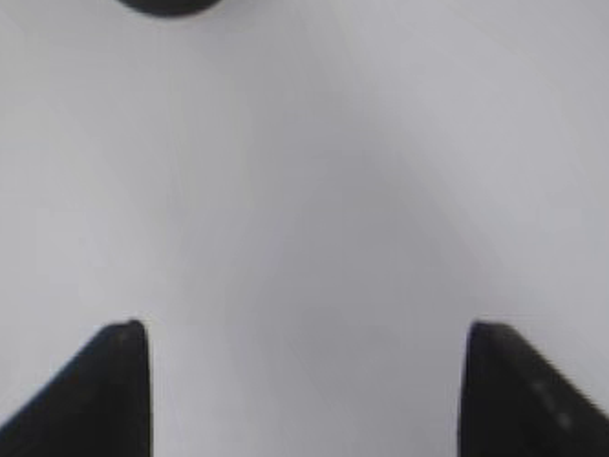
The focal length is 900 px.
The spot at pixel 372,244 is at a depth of 430 millimetres.
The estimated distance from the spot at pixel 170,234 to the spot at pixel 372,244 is 95 millimetres.
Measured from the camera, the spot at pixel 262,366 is 421 millimetres away.
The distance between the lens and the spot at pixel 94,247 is 423 millimetres.
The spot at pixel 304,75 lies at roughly 437 millimetres from the camera.
